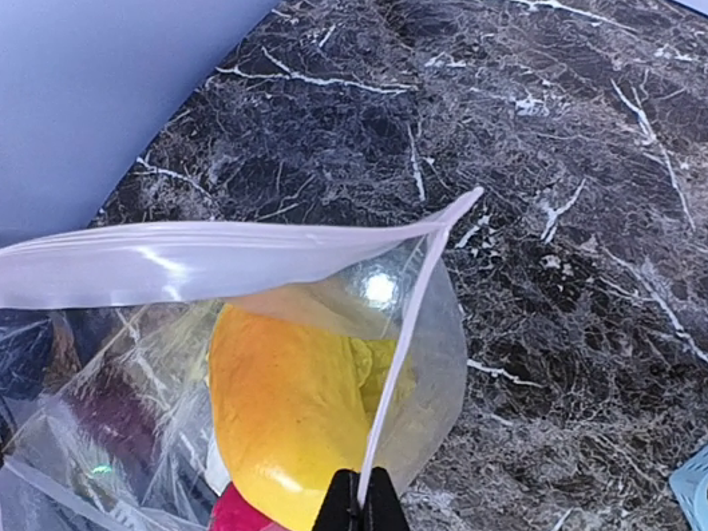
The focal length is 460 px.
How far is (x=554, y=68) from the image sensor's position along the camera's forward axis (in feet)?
1.315

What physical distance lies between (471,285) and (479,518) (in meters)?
0.181

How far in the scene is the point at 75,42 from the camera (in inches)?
17.07

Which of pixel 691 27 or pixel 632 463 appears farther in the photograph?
pixel 691 27

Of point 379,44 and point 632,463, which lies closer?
point 632,463

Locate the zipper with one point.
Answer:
(186, 260)

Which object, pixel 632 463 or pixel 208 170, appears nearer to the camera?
pixel 632 463

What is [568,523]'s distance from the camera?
27.0cm

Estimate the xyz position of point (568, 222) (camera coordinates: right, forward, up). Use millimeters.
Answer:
(176, 348, 35)

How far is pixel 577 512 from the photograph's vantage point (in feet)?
0.889

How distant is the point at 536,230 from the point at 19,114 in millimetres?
574

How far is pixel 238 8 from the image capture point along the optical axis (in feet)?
1.843

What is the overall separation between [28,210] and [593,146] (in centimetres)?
66.3

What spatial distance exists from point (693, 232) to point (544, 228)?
0.134 metres

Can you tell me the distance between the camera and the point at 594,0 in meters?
0.416

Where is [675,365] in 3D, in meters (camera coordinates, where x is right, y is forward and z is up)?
(0.242, 0.282, -0.077)

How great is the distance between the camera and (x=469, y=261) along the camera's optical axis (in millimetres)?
364

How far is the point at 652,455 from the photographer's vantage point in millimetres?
266
